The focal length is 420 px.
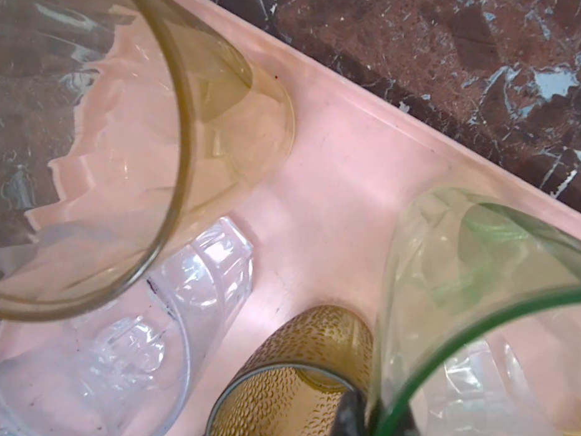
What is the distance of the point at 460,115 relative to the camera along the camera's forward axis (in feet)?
0.68

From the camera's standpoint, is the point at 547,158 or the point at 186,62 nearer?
the point at 186,62

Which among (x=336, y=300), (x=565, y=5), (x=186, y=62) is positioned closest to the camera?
(x=186, y=62)

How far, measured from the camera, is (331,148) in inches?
8.92

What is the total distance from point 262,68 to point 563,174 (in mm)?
168

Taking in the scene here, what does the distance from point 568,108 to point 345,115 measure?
0.12 metres

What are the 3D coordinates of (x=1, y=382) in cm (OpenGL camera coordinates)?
(-11.5, -6.1, -20.6)

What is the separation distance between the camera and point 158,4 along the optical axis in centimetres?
9.6

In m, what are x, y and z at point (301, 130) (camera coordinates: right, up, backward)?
(0.007, 0.045, -0.229)

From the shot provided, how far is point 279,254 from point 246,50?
0.11 meters

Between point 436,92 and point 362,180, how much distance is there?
2.33 inches

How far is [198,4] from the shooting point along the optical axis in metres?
0.22

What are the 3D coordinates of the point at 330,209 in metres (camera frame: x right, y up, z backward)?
(0.023, 0.005, -0.234)

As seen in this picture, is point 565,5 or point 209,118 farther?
point 565,5

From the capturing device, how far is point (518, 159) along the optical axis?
0.20 m

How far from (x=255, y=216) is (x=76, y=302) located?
0.14m

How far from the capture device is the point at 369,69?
21.5 centimetres

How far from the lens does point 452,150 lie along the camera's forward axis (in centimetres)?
20.5

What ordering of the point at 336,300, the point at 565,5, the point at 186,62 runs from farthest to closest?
the point at 336,300
the point at 565,5
the point at 186,62

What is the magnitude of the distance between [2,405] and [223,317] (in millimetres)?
100

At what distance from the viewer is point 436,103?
0.21m

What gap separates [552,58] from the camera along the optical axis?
0.620 ft

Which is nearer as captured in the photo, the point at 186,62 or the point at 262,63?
the point at 186,62
